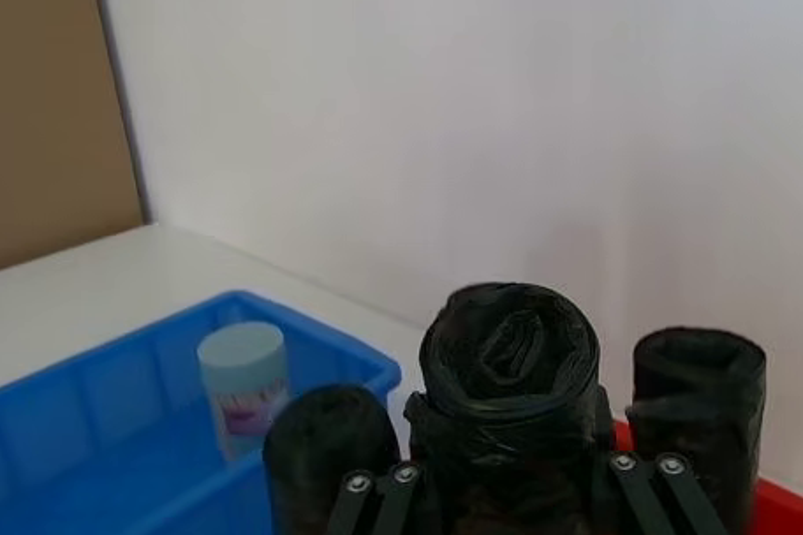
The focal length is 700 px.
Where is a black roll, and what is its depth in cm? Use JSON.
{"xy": [698, 377], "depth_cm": 23.8}
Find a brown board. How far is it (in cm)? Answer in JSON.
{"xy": [32, 162], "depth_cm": 71.5}
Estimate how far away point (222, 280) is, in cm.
67.3
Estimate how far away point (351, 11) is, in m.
0.528
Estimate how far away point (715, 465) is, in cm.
24.1
